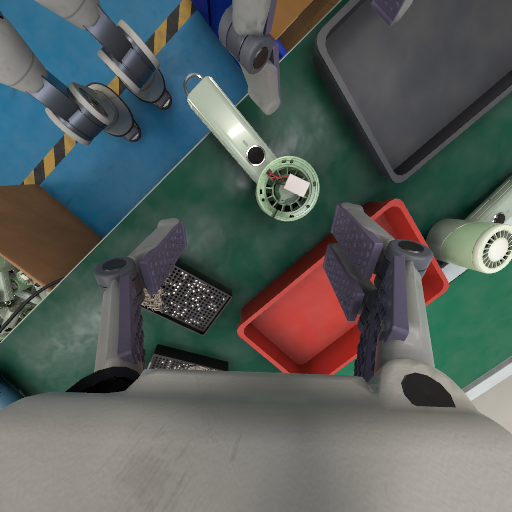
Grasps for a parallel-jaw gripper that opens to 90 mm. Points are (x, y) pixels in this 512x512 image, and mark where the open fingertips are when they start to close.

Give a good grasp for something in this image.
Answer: [[271, 224], [293, 147]]

